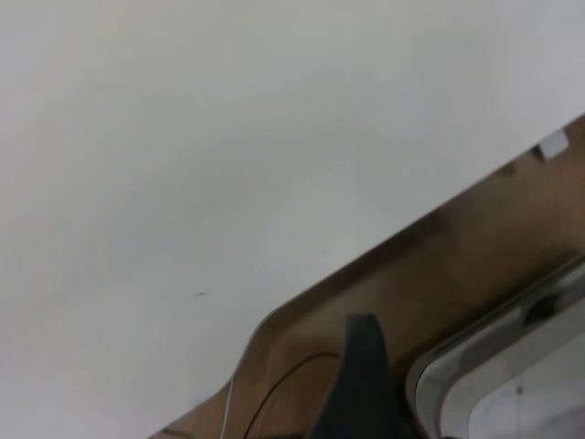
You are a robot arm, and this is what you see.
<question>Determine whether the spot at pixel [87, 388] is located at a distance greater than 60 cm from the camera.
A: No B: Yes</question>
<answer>A</answer>
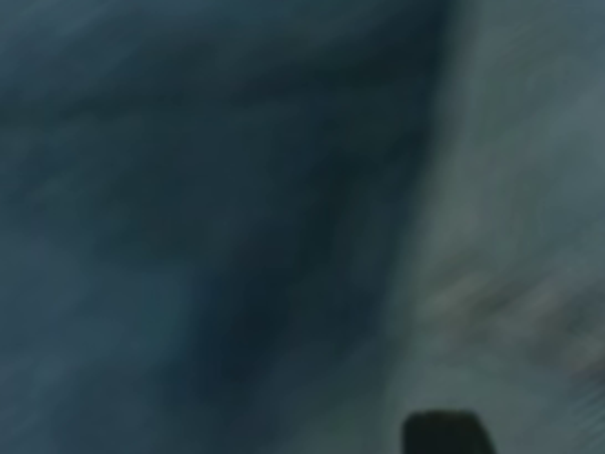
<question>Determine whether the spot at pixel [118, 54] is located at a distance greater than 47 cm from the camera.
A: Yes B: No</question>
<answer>B</answer>
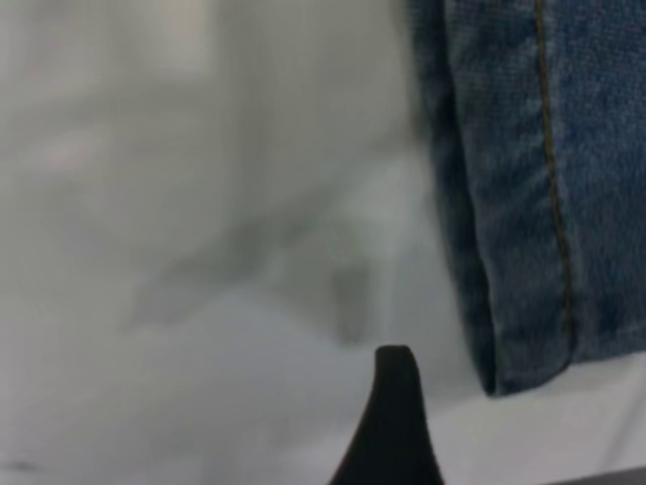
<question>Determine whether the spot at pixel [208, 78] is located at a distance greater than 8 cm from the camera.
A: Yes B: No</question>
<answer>A</answer>
